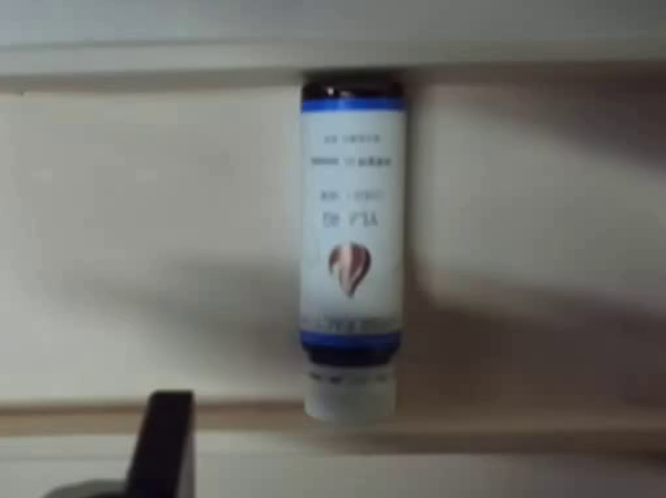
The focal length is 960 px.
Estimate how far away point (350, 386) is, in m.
0.219
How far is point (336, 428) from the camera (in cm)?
22.2
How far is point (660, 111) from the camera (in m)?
0.222
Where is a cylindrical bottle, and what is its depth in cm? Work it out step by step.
Pixel: (350, 104)
Edge pixels: (350, 421), (354, 76)
Size in pixels = √((354 − 350)² + (421 − 76)²) = 345 px
Physical size ≈ 7.8 cm
Depth = focal length × physical size / size in pixels = 960 × 7.8 / 345 = 21.7 cm
